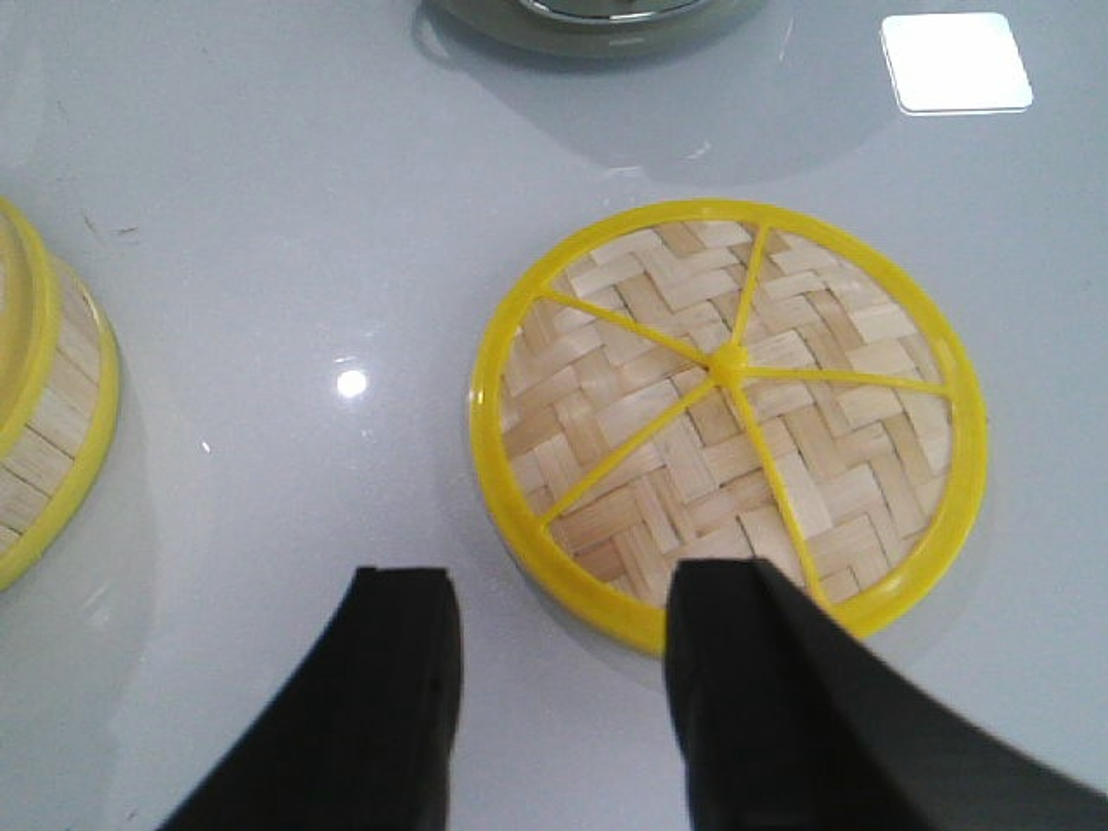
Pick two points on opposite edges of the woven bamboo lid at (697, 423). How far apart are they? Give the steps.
Physical size ~ 21.9 cm
Edges: (473, 443), (980, 400)
Apparent size = sqrt((980 - 473)**2 + (443 - 400)**2) = 509 px
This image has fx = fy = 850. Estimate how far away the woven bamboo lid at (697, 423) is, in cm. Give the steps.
Distance from the camera = focal length * physical size / apparent size = 850 * 21.9 / 509 = 36.6 cm
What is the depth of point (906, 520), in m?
0.34
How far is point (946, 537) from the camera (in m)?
0.34
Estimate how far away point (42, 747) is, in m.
0.33
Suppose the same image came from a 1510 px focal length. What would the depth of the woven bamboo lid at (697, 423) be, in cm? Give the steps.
Distance from the camera = focal length * physical size / apparent size = 1510 * 21.9 / 509 = 65.0 cm
